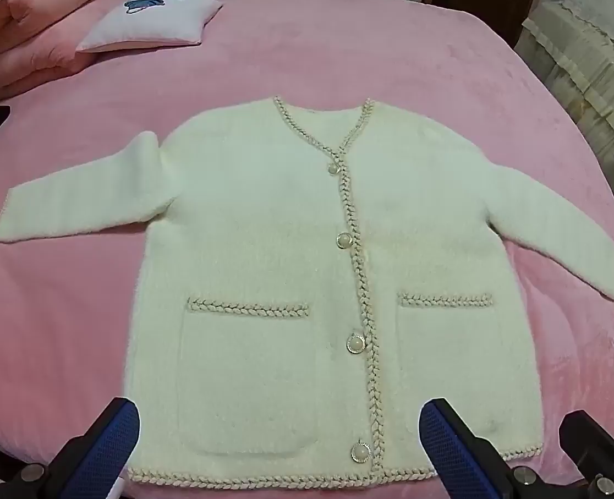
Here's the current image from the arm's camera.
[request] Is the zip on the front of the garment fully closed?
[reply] It has buttons, not a zip.
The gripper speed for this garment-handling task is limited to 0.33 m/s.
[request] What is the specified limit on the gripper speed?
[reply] 0.33 m/s
[request] How much distance separates the camera from the pink bed @ (x=30, y=330) in cm? Answer in a sentence.
[reply] I'd estimate 35.8 centimetres.
[request] What's the range from the camera to the white cardigan @ (x=322, y=286) in cm? Tell me briefly.
[reply] 41.9 centimetres from the camera.
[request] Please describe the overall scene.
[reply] A cream-coloured cardigan with braided trim, round buttons and two front pockets is laid out flat on a pink bed. A pale cushion lies near the upper left, and dark gripper fingers are visible along the lower edge of the view.
[request] I'd like the distance from the camera to pixel (x=292, y=202). Report lengths in cm. Tell me briefly.
[reply] Looks like 48.3 centimetres.
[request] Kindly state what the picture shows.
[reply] The picture shows a light-coloured, long-sleeved garment spread out on a soft pink surface, viewed from above a gripper.
[request] What depth does the camera see pixel (x=240, y=366) at in cm? Answer in a sentence.
[reply] It's about 36.0 centimetres away.
